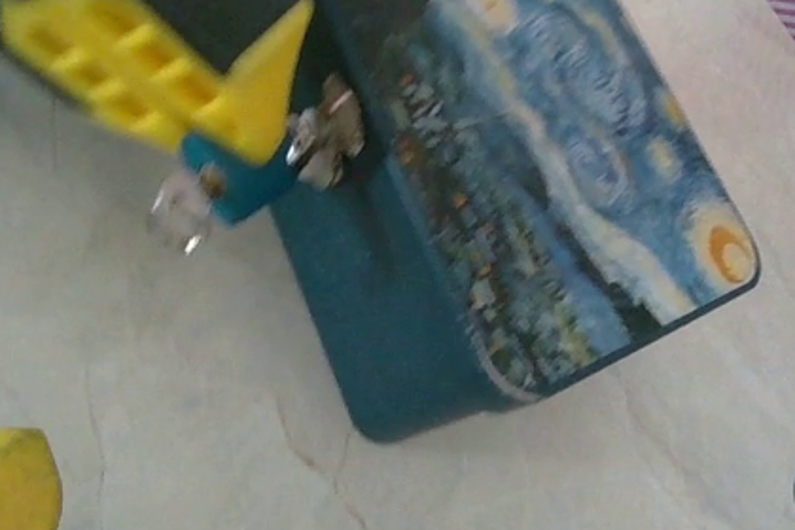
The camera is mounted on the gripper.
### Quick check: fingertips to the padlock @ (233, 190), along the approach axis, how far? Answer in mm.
94

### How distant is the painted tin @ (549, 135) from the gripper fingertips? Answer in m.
0.143

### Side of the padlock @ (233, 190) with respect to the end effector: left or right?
left

